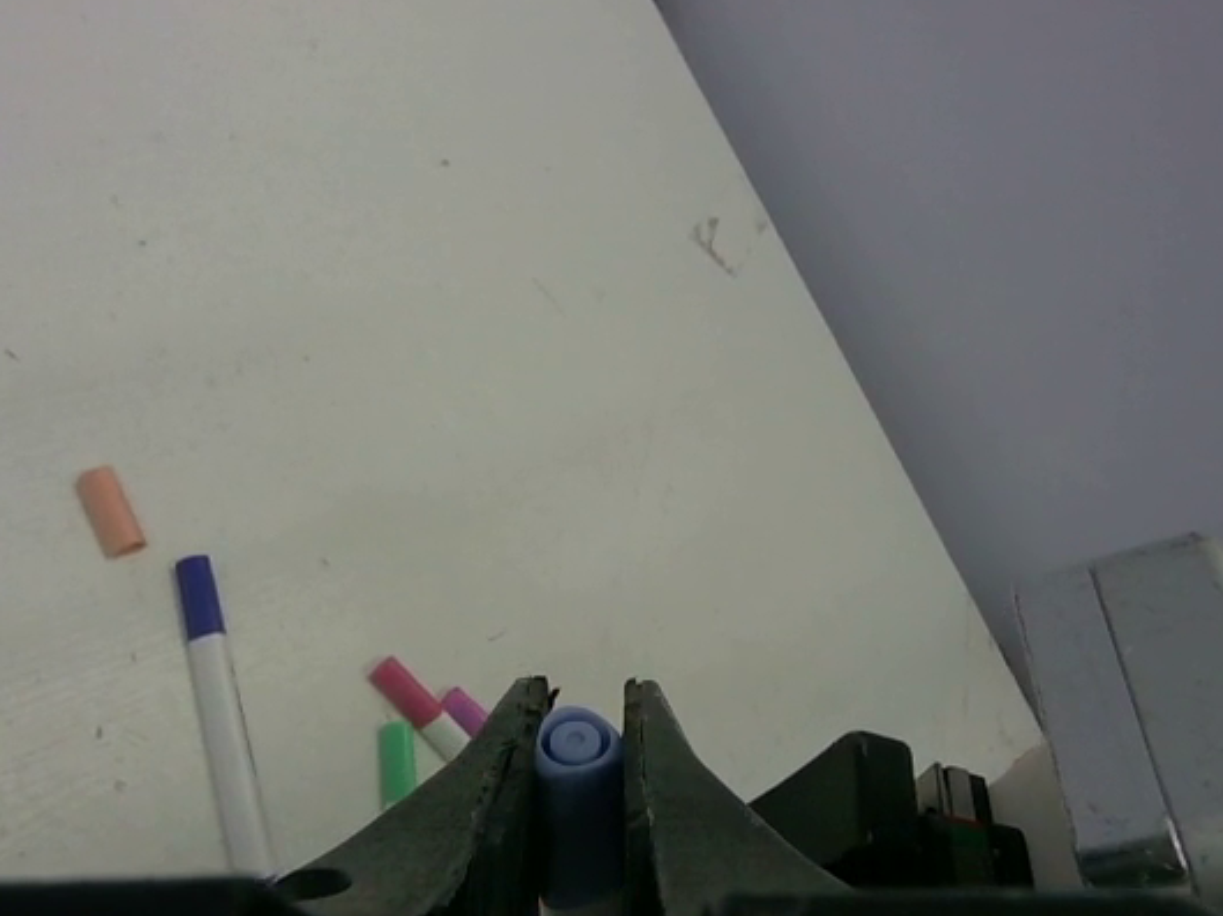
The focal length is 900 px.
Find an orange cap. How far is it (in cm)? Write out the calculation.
Position in the image: (109, 510)
Edge pixels: (91, 471), (127, 553)
Span in the image = √((127 − 91)² + (553 − 471)²) = 90 px
True span ≈ 3.2 cm
Distance from the camera = focal length × true span / span in the image = 900 × 3.2 / 90 = 32.0 cm
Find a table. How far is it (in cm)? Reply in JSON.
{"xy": [359, 260], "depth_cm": 42.8}
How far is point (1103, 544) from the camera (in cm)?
66.5
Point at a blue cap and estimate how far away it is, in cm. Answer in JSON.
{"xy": [579, 764], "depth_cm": 11.5}
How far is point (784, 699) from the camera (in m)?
0.516
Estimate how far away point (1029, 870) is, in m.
0.139
